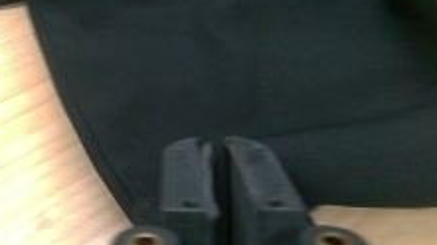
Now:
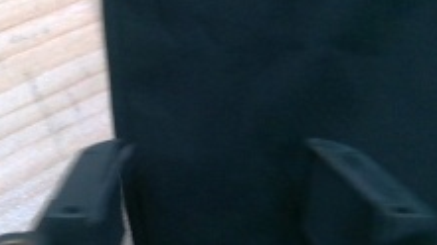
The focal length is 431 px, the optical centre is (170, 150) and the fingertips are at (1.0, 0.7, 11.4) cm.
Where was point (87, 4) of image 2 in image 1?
[4, 107]
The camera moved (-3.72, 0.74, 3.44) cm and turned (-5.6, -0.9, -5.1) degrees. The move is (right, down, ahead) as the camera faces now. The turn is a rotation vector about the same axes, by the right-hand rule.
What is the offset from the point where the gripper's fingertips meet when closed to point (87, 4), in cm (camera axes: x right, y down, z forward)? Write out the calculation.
Match in image 1: (4, 107)
Lens distortion: small
Without the rotation = (4, 107) rotated by (5.6, 0.9, 5.1) degrees = (15, 50)
Parallax in x = 15 - 87 = -72 px
Pixels from centre = 15 - 170 = -155 px
Depth = (focal length * move right - pixels from centre * move ahead) / parallax = (431 * (-3.72) - (-155) * 3.44) / (-72) = (-1603.32 - (-533.2)) / (-72) = -1070.12 / (-72) = 14.9 cm
Right of the camera = (x - centre x) * depth / focal length = (87 - 170) * 14.9 / 431 = -2.9 cm
Down from the camera = (y - centre y) * depth / focal length = (4 - 150) * 14.9 / 431 = -5.0 cm
From the fingertips = (right, down, depth) - fingertips = (-2.9, -5.0, 14.9) - (1.0, 0.7, 11.4) = (-3.9, -5.7, 3.5) cm
Between the fingers? no
